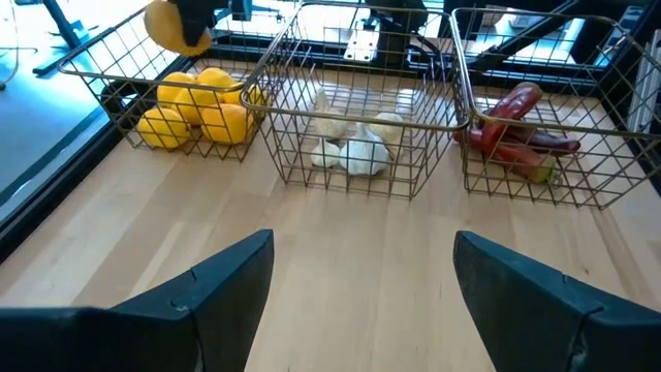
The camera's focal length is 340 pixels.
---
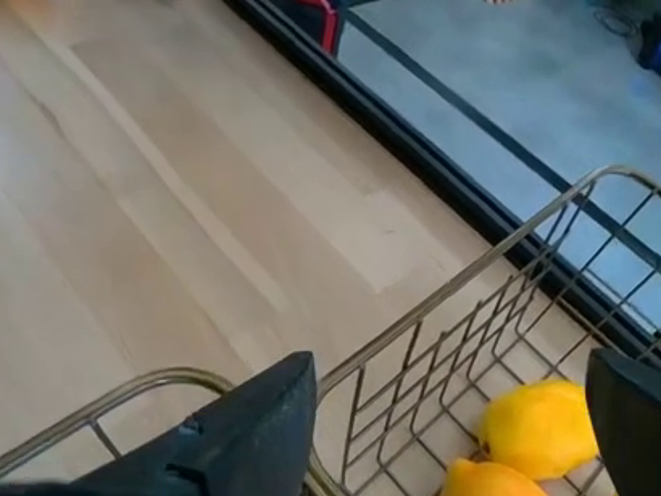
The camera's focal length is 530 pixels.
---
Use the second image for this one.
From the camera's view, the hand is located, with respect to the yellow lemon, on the left.
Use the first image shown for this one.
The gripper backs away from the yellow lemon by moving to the right.
